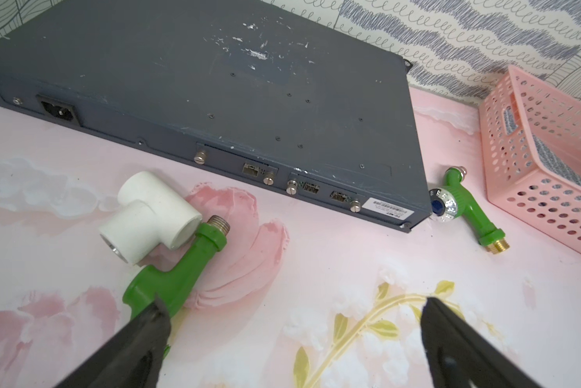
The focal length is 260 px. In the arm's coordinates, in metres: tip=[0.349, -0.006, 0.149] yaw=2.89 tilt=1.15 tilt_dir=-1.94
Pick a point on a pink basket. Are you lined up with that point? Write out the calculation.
Pink basket: pixel (572, 210)
Going straight down, the gripper lands at: (248, 352)
Error right in the image ≈ 0.376 m
Error up in the image ≈ 0.140 m
Image right, in the arm's axes = (cos(yaw), sin(yaw)) = (cos(2.89), sin(2.89)) = (-0.969, 0.249)
Image up, in the arm's axes = (-sin(yaw), cos(yaw)) = (-0.249, -0.969)
Move = error right * image right + error up * image up = 0.376 * (-0.969, 0.249) + 0.140 * (-0.249, -0.969) = (-0.399, -0.042) m
Goal = tip + move = (0.349, -0.006) + (-0.399, -0.042) = (-0.050, -0.048) m
Distance to move = sqrt((-0.399)^2 + (-0.042)^2) = 0.401 m
Lined up (within 0.02 m)? 0.401 >= 0.02, so no
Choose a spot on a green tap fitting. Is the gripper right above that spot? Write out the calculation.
Green tap fitting: pixel (452, 202)
Going straight down, the gripper lands at: (248, 352)
Error right in the image ≈ 0.210 m
Error up in the image ≈ 0.135 m
Image right, in the arm's axes = (cos(yaw), sin(yaw)) = (cos(2.89), sin(2.89)) = (-0.969, 0.249)
Image up, in the arm's axes = (-sin(yaw), cos(yaw)) = (-0.249, -0.969)
Move = error right * image right + error up * image up = 0.210 * (-0.969, 0.249) + 0.135 * (-0.249, -0.969) = (-0.237, -0.079) m
Goal = tip + move = (0.349, -0.006) + (-0.237, -0.079) = (0.112, -0.085) m
Distance to move = sqrt((-0.237)^2 + (-0.079)^2) = 0.250 m
Lined up (within 0.02 m)? 0.250 >= 0.02, so no
